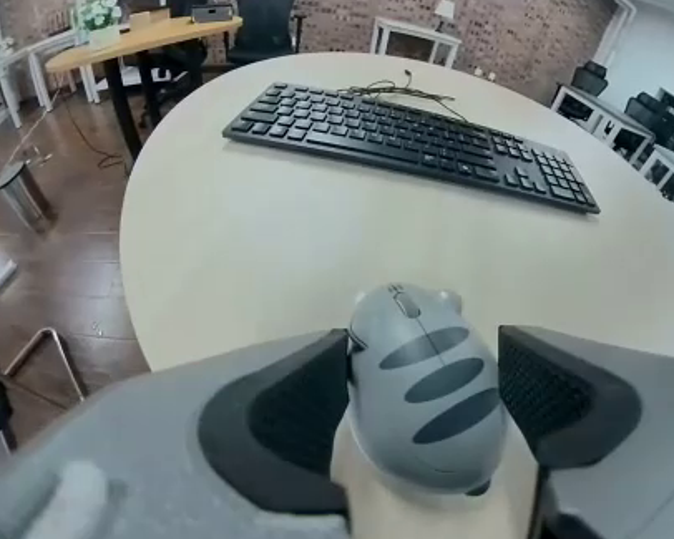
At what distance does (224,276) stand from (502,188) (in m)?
0.248

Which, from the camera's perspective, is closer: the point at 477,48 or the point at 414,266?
the point at 414,266

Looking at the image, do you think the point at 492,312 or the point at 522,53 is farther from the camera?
the point at 522,53

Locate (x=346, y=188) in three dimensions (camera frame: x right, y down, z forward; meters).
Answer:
(0.006, -0.069, 0.208)

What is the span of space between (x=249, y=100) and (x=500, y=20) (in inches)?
137.72

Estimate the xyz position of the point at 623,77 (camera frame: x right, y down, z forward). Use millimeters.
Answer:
(3889, -2576, 1254)

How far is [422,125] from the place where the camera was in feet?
0.804

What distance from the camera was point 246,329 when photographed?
0.491 ft

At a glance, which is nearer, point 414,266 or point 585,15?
point 414,266

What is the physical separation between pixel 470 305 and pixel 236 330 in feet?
0.472

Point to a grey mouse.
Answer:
(425, 390)

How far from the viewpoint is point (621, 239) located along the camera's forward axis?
0.176m

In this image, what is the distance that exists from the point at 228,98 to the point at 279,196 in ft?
0.736

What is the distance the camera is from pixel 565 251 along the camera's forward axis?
0.169 m

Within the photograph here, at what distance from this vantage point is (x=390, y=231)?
18.5cm

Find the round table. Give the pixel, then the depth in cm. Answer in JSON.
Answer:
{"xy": [268, 239], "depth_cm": 18.1}

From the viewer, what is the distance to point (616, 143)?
152.9 cm

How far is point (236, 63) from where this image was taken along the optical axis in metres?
1.439

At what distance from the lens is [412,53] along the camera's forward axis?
81.24 inches
